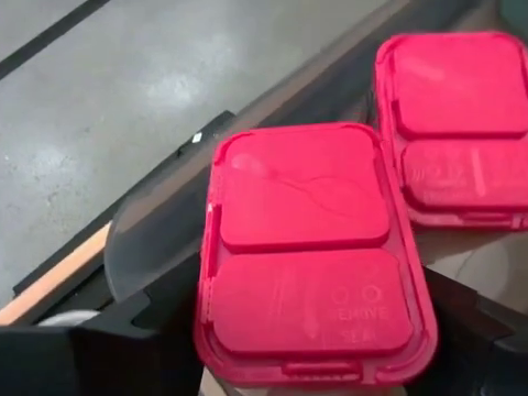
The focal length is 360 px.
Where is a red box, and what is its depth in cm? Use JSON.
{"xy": [317, 319], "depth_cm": 7.0}
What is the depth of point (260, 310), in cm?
7.2
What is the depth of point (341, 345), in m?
0.067
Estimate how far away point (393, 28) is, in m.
0.207
